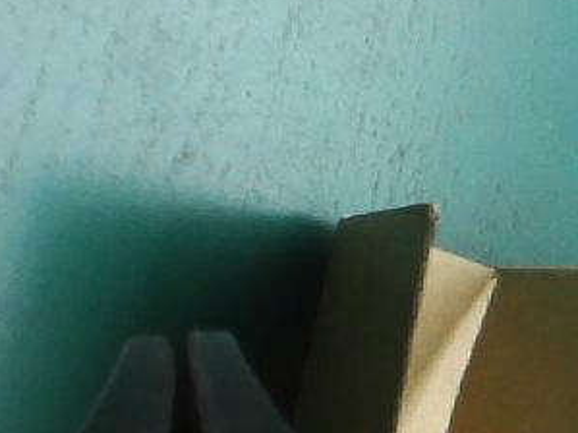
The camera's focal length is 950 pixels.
For this image, determine the depth of the spot at (x=372, y=138). Answer in meters. Leave out the unit. 0.357
Can you tell how far the spot at (x=20, y=196) is from the camera in meters? Leave out the unit. 0.243
What's the camera's distance to the spot at (x=290, y=26) in meters? Leave out the unit. 0.319
From the camera's point of view, is the spot at (x=557, y=140) or the spot at (x=97, y=306) farther away? spot at (x=557, y=140)
As seen in the photo, which lies farther from the camera: the spot at (x=37, y=120) or the spot at (x=484, y=209)? spot at (x=484, y=209)
